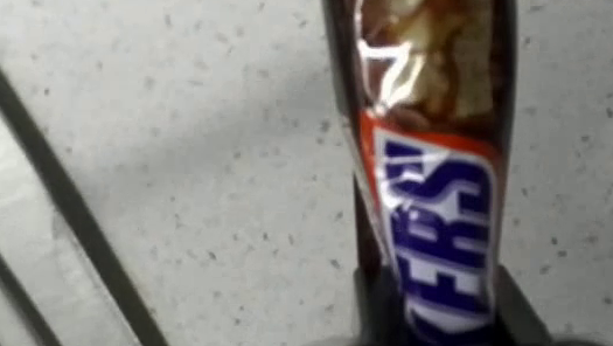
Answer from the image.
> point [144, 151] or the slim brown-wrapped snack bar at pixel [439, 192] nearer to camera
slim brown-wrapped snack bar at pixel [439, 192]
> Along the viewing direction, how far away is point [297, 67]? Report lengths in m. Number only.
0.238
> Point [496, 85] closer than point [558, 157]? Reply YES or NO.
YES
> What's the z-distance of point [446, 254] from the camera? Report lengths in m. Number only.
0.138
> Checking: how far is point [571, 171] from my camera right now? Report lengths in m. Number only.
0.244
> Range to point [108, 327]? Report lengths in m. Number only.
0.257
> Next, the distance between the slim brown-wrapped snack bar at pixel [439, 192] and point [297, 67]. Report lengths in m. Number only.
0.110
